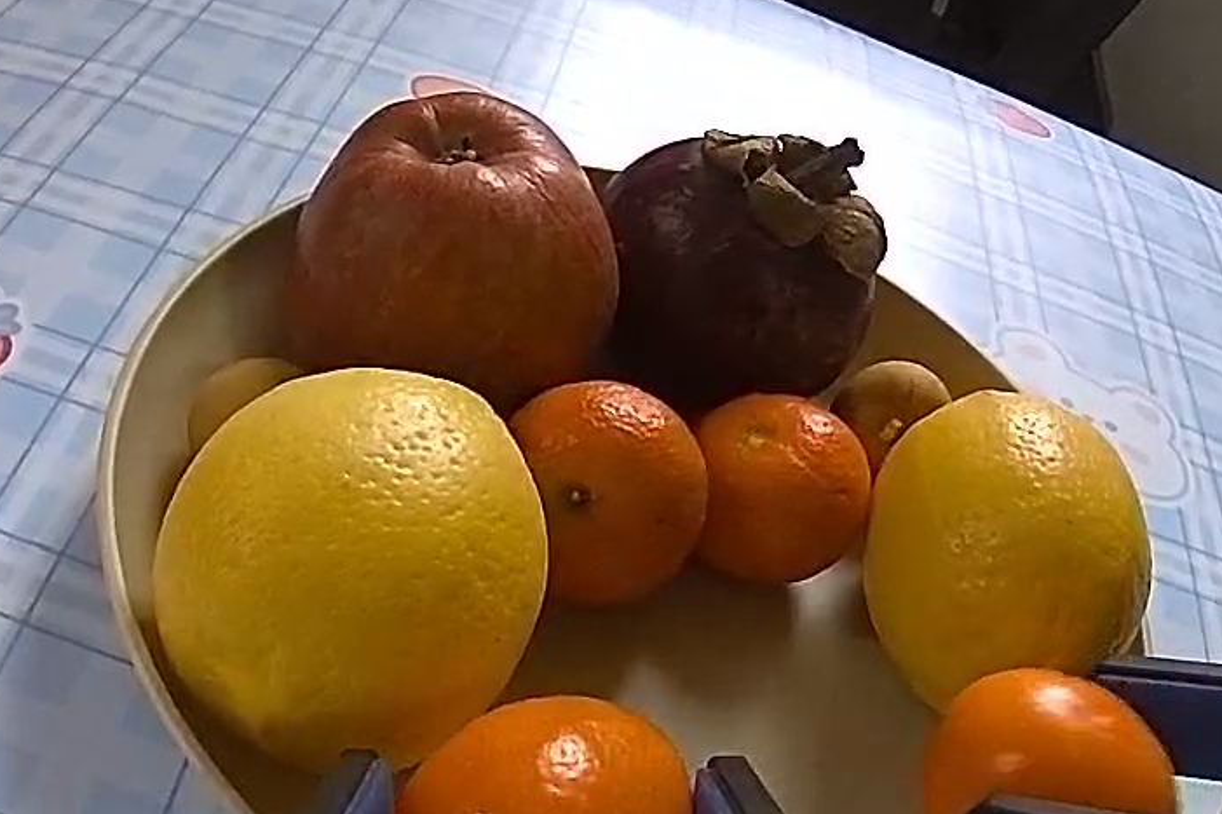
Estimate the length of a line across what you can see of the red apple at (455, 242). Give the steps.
True size ≈ 5.6 cm
Opposite edges: (304, 209), (618, 278)
Size in the image = √((618 - 304)² + (278 - 209)²) = 321 px
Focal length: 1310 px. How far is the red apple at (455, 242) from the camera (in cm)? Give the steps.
Distance from the camera = focal length × true size / size in the image = 1310 × 5.6 / 321 = 22.9 cm
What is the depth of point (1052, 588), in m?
0.20
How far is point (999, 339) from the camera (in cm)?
33.6
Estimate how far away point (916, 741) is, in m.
0.23
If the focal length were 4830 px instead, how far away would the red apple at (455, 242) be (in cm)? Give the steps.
Distance from the camera = focal length × true size / size in the image = 4830 × 5.6 / 321 = 84.3 cm
